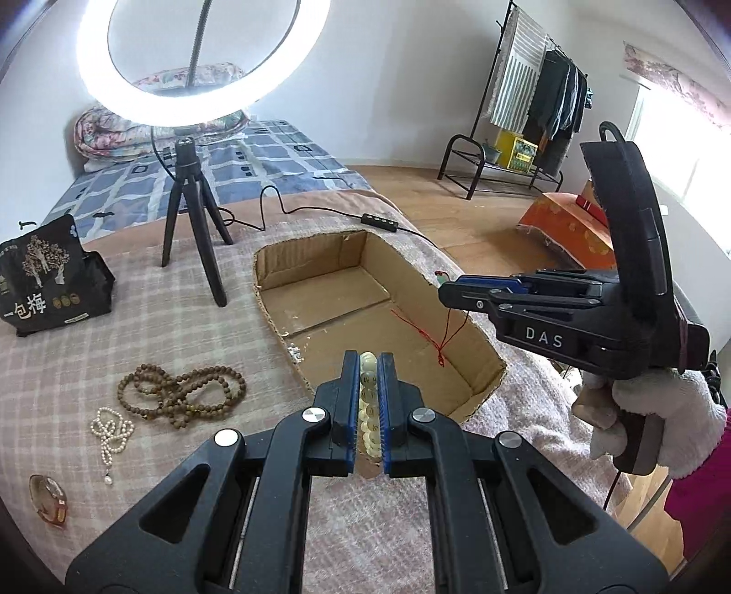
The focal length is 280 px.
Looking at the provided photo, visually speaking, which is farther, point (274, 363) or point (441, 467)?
point (274, 363)

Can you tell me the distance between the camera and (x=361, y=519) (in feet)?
0.573

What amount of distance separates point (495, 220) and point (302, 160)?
122.7 cm

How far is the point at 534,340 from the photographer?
111 mm

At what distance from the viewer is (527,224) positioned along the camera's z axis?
142.6cm

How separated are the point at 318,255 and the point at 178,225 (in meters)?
0.285

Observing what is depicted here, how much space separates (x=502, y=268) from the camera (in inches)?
45.22

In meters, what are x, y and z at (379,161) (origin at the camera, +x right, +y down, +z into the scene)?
(0.093, -0.886, 1.844)

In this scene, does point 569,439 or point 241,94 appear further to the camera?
point 569,439

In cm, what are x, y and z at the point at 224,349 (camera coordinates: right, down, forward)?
(-15.2, 6.6, 27.1)

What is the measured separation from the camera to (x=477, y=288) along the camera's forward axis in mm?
172

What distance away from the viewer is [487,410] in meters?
0.273

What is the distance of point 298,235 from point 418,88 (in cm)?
173.0

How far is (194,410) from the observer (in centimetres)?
20.7

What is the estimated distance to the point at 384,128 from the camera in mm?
1670

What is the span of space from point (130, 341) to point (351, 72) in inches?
67.12

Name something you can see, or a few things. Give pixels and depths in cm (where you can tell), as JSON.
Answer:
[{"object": "black snack bag", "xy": [45, 283]}, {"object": "pearl necklace", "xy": [108, 432]}, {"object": "cord", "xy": [441, 349]}, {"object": "black tripod", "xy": [191, 214], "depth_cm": 27.2}, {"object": "brown bead necklace", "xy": [182, 394]}, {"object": "open cardboard box", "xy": [314, 257], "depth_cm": 35.8}]

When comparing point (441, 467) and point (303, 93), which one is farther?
point (303, 93)
